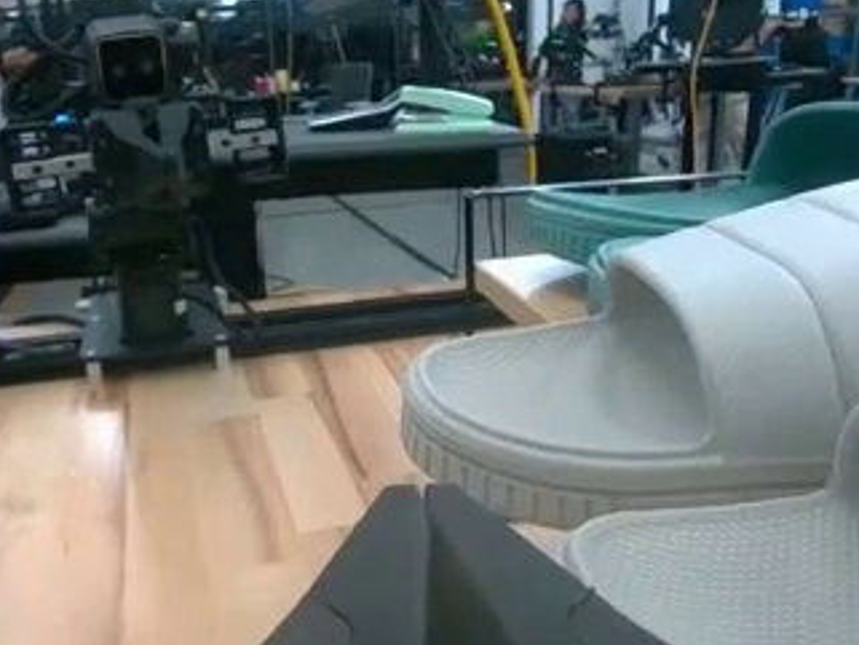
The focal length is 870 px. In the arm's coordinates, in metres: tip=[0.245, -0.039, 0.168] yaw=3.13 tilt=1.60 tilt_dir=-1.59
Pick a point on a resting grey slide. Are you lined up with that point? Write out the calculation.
Resting grey slide: pixel (664, 402)
Spot straight below the gripper: below the image
Error right in the image: about 0.057 m
Error up in the image: about 0.078 m
Image right, in the arm's axes = (cos(yaw), sin(yaw)) = (cos(3.13), sin(3.13)) = (-1.000, 0.012)
Image up, in the arm's axes = (-sin(yaw), cos(yaw)) = (-0.012, -1.000)
Move = error right * image right + error up * image up = 0.057 * (-1.000, 0.012) + 0.078 * (-0.012, -1.000) = (-0.058, -0.077) m
Goal = tip + move = (0.245, -0.039) + (-0.058, -0.077) = (0.187, -0.116) m
Length of the move = sqrt((-0.058)^2 + (-0.077)^2) = 0.096 m
Lined up (within 0.02 m)? 0.096 >= 0.02, so no
